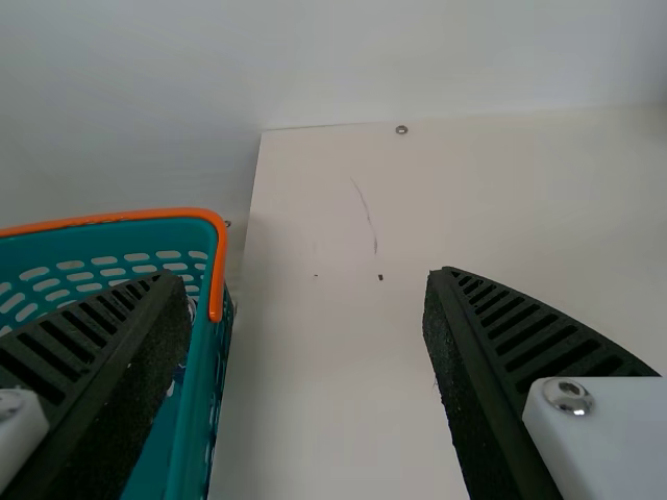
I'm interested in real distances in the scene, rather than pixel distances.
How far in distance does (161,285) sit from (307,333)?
0.238 meters

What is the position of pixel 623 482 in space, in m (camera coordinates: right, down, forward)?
(0.039, 0.032, 0.054)

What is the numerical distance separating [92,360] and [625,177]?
48.6 cm

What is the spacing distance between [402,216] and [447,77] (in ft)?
0.578

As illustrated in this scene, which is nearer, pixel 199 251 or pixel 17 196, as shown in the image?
pixel 199 251

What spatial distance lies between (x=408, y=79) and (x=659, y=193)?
0.278 metres

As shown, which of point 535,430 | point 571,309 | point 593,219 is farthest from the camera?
point 593,219

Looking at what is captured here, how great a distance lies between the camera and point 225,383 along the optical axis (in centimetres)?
31.5

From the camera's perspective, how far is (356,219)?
15.95 inches

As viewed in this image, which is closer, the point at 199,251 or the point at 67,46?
the point at 199,251

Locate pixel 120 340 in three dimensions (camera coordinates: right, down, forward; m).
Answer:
(-0.046, 0.021, 0.088)

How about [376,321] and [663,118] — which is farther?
[663,118]

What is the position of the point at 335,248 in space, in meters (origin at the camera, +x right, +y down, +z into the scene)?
(0.001, 0.004, 0.386)

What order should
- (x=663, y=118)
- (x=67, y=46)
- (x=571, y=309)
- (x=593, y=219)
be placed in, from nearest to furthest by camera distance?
(x=571, y=309) < (x=593, y=219) < (x=67, y=46) < (x=663, y=118)

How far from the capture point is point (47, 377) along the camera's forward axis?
0.075 meters

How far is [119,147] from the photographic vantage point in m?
0.518

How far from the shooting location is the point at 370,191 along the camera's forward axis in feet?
1.399

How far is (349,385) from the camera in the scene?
307mm

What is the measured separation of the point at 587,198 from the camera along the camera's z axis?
0.398 m

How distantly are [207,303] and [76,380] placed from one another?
210mm

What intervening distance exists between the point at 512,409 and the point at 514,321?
25mm

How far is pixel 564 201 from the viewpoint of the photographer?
0.398 metres

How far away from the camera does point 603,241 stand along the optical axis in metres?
0.367
